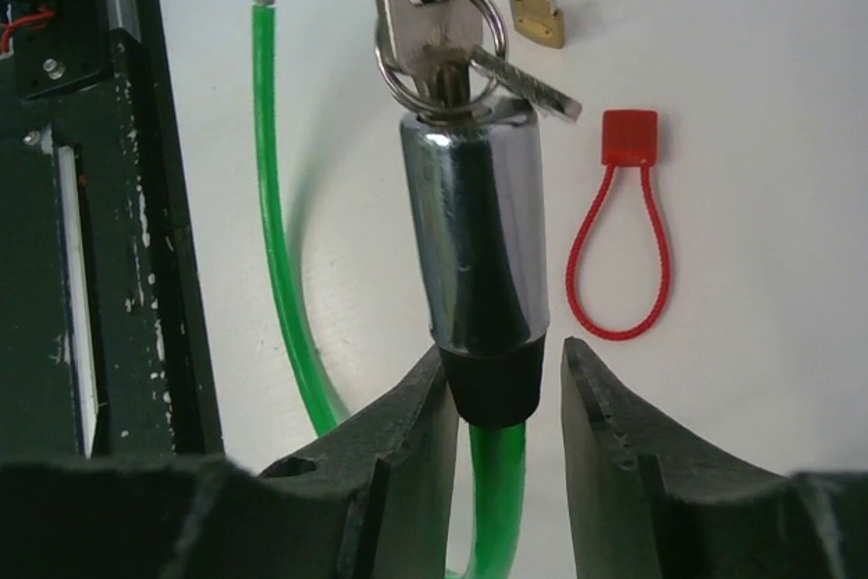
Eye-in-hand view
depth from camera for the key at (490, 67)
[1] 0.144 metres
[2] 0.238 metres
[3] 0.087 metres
[3]
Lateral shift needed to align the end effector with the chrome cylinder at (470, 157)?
0.005 metres to the left
